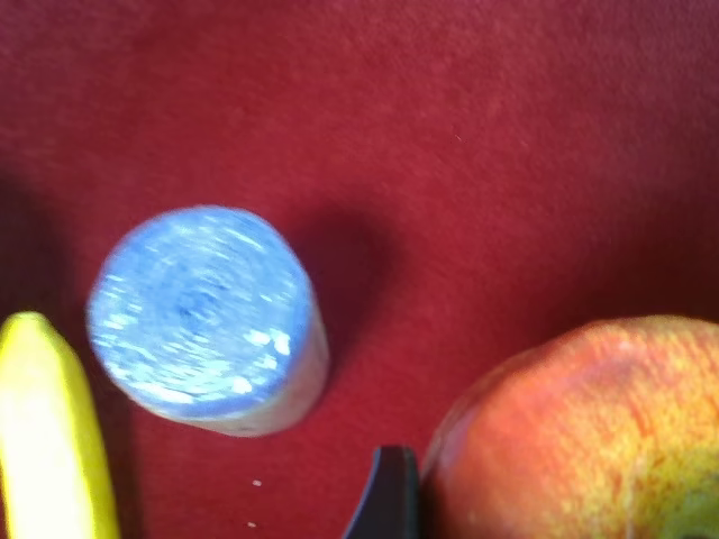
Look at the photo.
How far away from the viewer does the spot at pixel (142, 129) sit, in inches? 13.2 inches
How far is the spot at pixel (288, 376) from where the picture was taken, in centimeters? 20.3 centimeters
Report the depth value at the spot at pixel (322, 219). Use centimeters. 32.1 centimeters
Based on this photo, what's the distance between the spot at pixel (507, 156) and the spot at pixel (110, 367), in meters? 0.213 meters
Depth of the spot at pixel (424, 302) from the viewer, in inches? 12.4 inches
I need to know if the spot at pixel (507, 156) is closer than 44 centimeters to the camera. Yep
